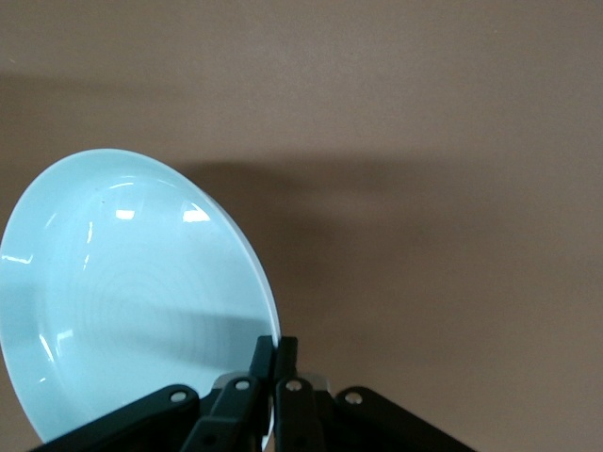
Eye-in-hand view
The distance from the camera to the plate @ (122, 302) is 7.0 inches.
The distance from the camera to pixel (151, 273) is 6.7 inches.
The distance from the camera to pixel (434, 198) is 12.1 inches.
The distance from the camera to pixel (291, 97) is 11.3 inches.
The distance from the camera to pixel (397, 202) is 12.1 inches.
The distance from the camera to pixel (312, 179) is 12.0 inches.
